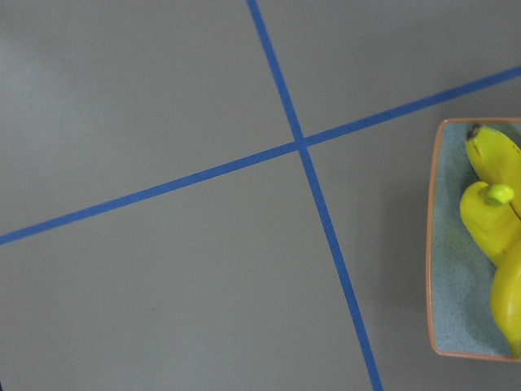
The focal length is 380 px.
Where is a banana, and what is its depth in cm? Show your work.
Pixel: (491, 221)
Edge pixels: (471, 234), (511, 209)
Apparent span = √((511 - 471)² + (234 - 209)²) = 47 px
Actual span ≈ 3.9 cm
Distance from the camera = focal length · actual span / apparent span = 380 · 3.9 / 47 = 31.5 cm
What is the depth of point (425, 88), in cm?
39.2
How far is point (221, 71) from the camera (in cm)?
40.4
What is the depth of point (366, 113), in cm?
39.6
